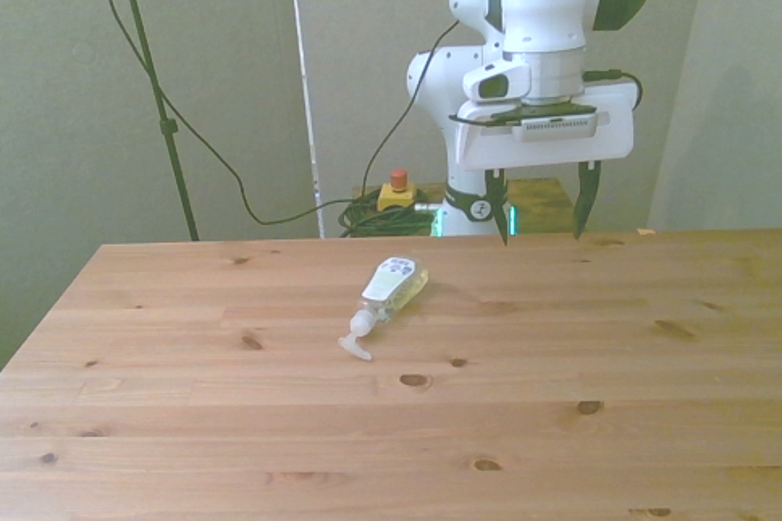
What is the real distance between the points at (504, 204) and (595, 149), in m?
0.116
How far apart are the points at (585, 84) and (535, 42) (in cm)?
8.9
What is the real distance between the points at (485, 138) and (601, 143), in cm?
12.9
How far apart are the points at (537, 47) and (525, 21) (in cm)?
2.8
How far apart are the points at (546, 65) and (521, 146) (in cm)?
9.4
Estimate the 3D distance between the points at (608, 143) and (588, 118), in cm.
3.6
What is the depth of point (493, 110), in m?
0.680
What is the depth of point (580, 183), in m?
0.731
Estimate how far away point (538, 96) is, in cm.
65.8
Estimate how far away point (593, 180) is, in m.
0.729
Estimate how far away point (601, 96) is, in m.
0.679
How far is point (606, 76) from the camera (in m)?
0.682
